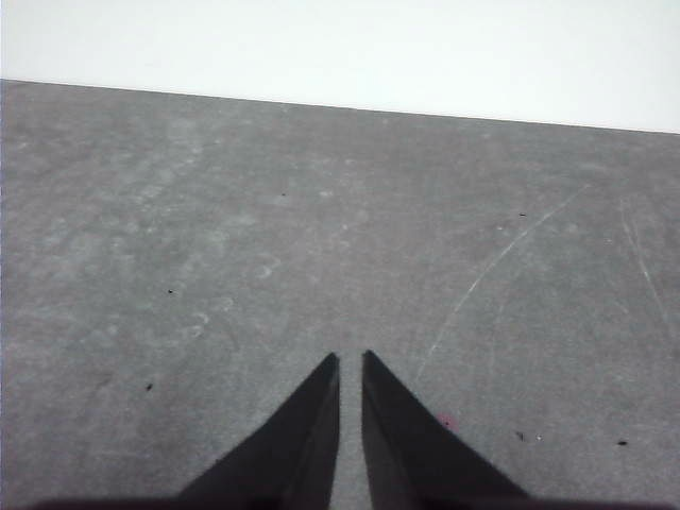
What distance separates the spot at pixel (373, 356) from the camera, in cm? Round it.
approximately 12 cm

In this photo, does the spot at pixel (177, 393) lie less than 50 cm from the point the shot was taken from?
yes

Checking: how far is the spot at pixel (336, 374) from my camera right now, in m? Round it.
approximately 0.11 m

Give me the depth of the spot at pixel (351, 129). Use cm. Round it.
approximately 63 cm

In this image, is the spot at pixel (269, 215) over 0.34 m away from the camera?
yes

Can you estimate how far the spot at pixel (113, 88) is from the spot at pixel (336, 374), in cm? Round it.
approximately 73 cm

